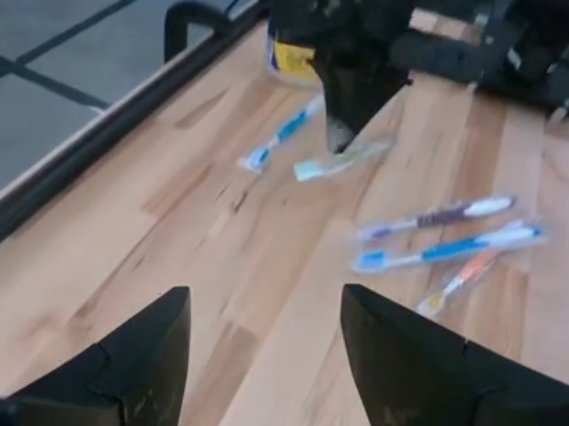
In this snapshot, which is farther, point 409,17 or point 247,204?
point 247,204

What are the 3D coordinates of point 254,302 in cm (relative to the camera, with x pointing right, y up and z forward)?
(-2.4, -7.0, 35.0)

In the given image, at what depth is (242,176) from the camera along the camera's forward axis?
442mm

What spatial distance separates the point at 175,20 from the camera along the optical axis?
59.0cm

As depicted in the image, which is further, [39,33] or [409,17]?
[39,33]

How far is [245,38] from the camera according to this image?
62.8 cm

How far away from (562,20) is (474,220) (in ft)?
0.899

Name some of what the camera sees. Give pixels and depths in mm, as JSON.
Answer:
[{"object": "pale strip", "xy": [341, 166], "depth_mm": 475}, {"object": "black rail", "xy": [62, 170], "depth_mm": 388}]

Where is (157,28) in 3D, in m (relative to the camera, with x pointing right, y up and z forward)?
(-0.678, 0.984, 2.319)

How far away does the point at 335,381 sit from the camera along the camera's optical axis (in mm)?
320

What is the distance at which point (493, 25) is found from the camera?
2.261 ft

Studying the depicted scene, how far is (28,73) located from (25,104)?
0.232 m

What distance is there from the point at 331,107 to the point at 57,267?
25.6 cm

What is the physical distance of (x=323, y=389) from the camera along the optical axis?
0.314m

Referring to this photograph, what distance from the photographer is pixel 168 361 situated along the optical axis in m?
0.078

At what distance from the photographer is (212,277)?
0.359 metres

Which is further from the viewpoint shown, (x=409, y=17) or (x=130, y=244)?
(x=130, y=244)

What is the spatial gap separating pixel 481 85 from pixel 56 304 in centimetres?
57.2
